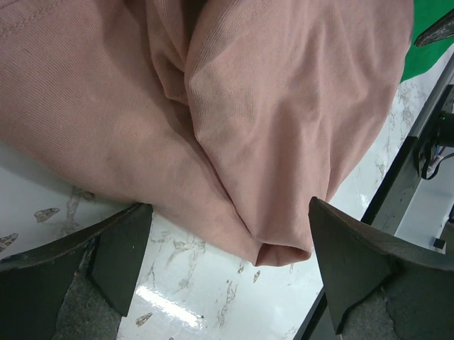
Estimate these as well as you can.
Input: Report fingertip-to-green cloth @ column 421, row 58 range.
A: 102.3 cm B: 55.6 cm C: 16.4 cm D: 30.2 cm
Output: D: 30.2 cm
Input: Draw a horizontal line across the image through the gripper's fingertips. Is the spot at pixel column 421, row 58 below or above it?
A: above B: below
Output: A: above
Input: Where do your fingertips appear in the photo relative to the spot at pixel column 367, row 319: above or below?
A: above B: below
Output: A: above
